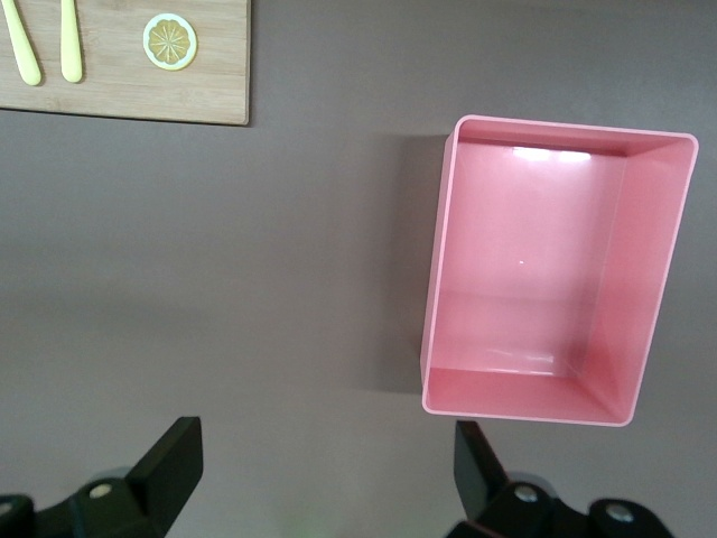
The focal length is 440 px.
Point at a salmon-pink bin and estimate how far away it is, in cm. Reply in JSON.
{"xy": [549, 280], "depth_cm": 54.9}
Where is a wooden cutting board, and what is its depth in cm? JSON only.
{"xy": [124, 80], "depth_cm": 49.2}
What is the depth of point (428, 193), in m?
0.528
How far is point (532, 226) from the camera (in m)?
0.534
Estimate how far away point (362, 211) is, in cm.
53.4
